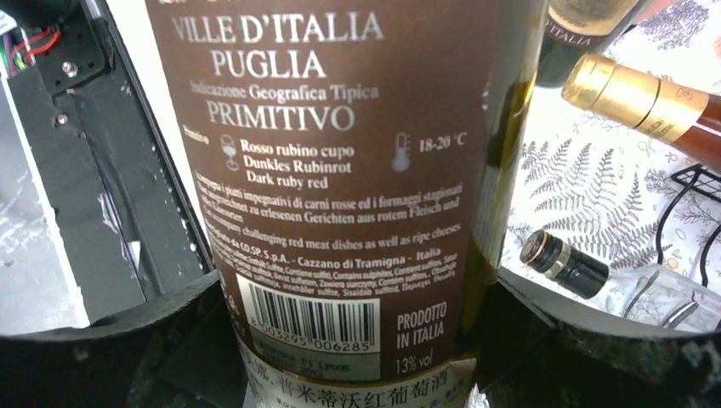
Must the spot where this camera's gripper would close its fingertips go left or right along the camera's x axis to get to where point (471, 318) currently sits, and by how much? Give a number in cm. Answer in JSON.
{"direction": "right", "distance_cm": 2.6}

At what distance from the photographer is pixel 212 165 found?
0.065 meters

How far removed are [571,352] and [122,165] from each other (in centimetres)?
42.5

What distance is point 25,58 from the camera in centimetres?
40.3

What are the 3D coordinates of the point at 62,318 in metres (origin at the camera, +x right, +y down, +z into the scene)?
(-0.289, 0.106, 0.349)

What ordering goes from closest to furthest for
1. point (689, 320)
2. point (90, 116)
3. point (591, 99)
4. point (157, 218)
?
point (591, 99) < point (689, 320) < point (157, 218) < point (90, 116)

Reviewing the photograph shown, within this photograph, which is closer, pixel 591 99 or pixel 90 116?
pixel 591 99

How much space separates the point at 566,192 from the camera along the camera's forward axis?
33.0 cm

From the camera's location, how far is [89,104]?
38.7 centimetres

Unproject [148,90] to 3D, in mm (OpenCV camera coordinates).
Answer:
(-229, -125, 386)

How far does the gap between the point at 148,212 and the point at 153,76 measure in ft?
0.481

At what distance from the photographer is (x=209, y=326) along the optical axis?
89 mm

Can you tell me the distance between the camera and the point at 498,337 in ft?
0.316

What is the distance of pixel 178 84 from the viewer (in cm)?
6.2

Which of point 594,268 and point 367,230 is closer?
point 367,230

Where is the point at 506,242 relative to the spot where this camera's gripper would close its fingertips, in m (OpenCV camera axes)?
(0.128, 0.013, 0.178)

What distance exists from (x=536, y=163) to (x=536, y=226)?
58mm

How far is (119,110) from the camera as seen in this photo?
383mm

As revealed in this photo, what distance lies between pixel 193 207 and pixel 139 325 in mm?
317

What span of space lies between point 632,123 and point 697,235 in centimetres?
19.3

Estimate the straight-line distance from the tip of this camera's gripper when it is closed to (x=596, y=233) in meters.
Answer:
0.269

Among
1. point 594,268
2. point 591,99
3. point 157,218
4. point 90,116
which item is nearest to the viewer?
point 591,99

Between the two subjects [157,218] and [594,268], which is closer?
[594,268]

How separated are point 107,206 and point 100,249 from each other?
0.142 ft

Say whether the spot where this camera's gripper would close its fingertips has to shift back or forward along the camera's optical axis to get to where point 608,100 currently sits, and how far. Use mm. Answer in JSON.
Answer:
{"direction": "forward", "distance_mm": 49}

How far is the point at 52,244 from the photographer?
1.189 feet

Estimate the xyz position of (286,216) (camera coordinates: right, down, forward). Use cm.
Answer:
(-1.3, 0.1, 6.2)
